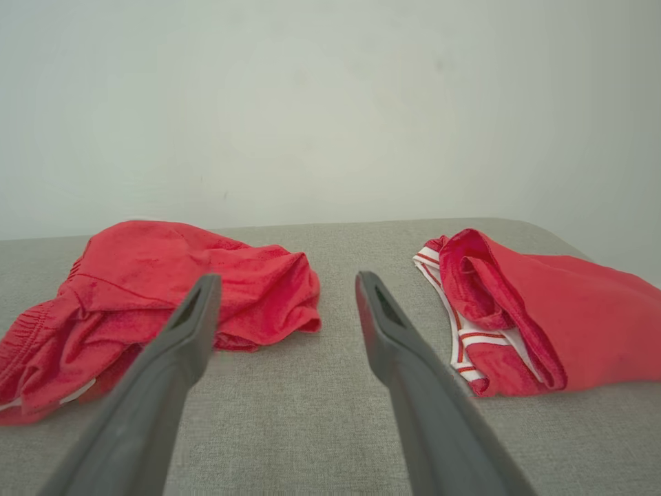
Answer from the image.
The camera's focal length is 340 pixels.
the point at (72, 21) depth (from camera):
511 mm
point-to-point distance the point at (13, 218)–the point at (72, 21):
400 mm
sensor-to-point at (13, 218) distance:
627 mm
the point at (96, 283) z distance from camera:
206 mm
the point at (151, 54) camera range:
541 mm
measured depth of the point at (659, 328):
256 mm
